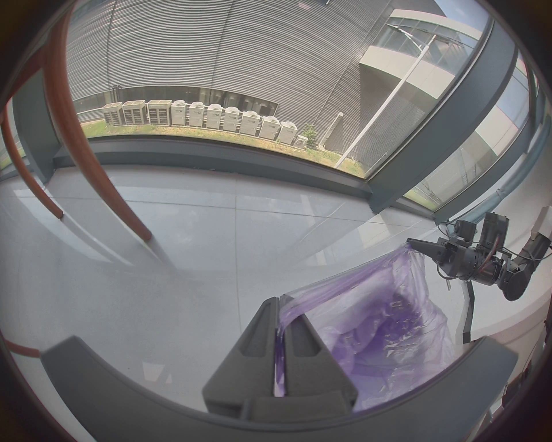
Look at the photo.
viewer distance to the surface at (x=307, y=243) ... 42.9 centimetres.
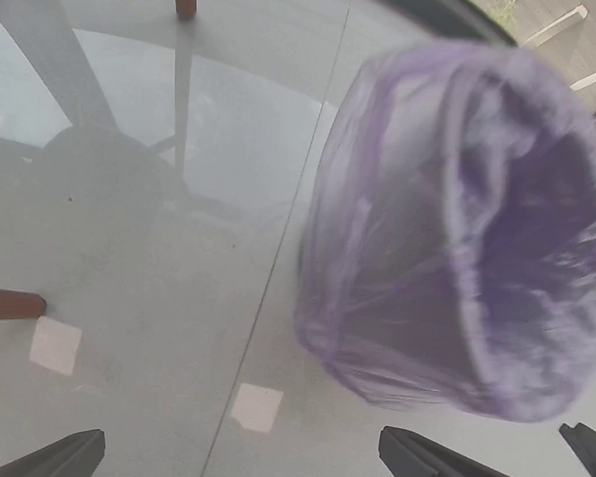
viewer distance to the surface at (x=374, y=50) ... 44.3 centimetres.
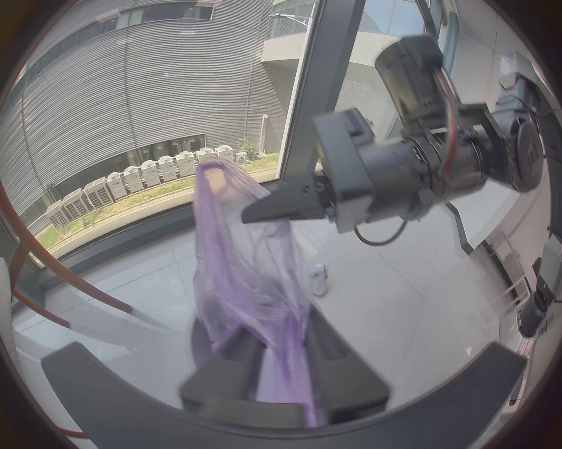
viewer distance to the surface at (x=172, y=136) ... 39.8 centimetres.
